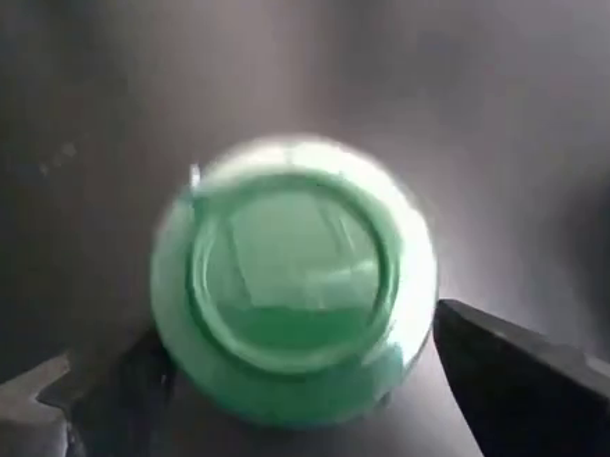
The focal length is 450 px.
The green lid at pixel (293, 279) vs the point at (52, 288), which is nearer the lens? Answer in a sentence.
That's the green lid at pixel (293, 279).

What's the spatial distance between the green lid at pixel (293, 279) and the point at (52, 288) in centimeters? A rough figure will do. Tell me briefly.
15 cm

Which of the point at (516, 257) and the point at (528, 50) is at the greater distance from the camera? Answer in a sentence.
The farther one is the point at (528, 50).

